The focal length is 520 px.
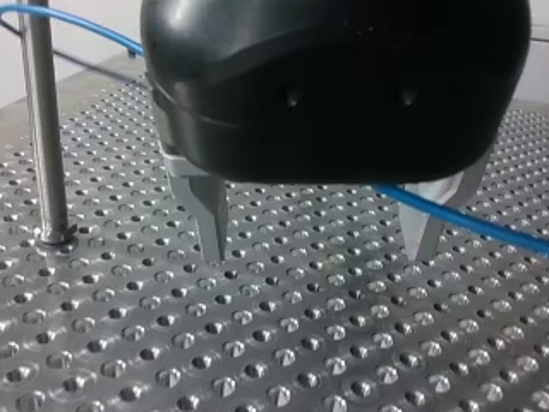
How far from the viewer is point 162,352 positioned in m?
0.20

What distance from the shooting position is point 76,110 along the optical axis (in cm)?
43.8

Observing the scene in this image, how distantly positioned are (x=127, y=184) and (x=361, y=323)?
0.17 metres

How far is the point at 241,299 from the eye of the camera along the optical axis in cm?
23.2

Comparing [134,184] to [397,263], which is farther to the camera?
[134,184]

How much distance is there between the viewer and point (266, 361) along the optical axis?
0.653 ft

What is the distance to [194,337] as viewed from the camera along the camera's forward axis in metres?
0.21

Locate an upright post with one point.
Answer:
(45, 129)

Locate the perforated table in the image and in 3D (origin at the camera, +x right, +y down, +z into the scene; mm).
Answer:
(167, 342), at (-42, 53, 202)

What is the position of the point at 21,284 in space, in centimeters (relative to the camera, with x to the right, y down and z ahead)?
(-10.9, 3.4, 22.5)

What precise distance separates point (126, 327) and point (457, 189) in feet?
0.45

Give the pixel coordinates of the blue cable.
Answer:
[527, 237]

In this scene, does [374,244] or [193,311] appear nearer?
[193,311]

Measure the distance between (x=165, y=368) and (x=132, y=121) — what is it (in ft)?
0.93

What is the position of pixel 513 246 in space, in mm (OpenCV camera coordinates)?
(141, 24, 306)

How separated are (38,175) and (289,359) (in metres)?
0.14

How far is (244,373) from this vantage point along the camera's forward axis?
192 millimetres

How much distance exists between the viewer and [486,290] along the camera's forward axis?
0.852 feet

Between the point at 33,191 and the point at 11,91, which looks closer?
the point at 33,191

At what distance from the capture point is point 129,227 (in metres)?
0.28
